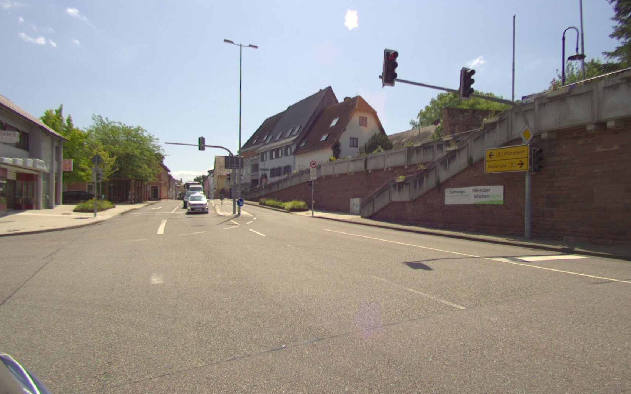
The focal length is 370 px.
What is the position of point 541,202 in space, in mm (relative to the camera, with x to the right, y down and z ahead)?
(8761, 230, 14109)

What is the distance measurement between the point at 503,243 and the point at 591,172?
12.2ft

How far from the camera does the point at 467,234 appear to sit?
1647cm

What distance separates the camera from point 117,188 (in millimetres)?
46539

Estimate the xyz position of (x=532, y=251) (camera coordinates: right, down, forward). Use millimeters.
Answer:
(6871, 1680, 11472)

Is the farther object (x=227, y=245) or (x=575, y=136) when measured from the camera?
(x=575, y=136)

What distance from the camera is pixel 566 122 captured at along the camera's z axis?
12.7m

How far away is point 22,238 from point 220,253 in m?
9.96

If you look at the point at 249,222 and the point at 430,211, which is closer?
the point at 430,211

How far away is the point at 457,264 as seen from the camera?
8.18 meters

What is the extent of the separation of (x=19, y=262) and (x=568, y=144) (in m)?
17.3

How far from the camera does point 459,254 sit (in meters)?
9.92

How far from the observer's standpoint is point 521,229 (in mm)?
14854

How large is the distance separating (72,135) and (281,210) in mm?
22099

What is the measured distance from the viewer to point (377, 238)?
48.0 feet

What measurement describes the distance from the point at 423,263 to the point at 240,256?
457cm

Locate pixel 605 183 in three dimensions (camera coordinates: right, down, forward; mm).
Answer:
(9723, -433, 12134)

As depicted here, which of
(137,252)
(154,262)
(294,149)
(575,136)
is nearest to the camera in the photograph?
(154,262)

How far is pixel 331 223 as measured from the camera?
24.0 m

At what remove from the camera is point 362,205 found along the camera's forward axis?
30819 mm

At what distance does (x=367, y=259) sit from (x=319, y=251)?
5.95 ft

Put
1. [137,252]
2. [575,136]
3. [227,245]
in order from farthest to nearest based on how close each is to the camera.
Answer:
[575,136], [227,245], [137,252]

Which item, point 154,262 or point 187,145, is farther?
point 187,145
